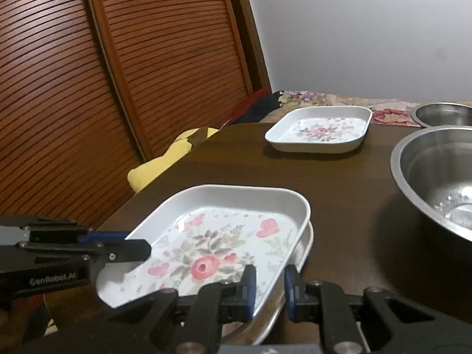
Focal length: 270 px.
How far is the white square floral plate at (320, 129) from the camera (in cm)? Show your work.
True span ≈ 14.5 cm
Edges: (269, 129), (367, 129)
Span in pixels = 367 - 269 = 98 px
Distance = focal length × true span / span in pixels = 270 × 14.5 / 98 = 39.9 cm
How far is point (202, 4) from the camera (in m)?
0.882
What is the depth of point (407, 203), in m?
0.230
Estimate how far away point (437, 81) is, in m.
1.530
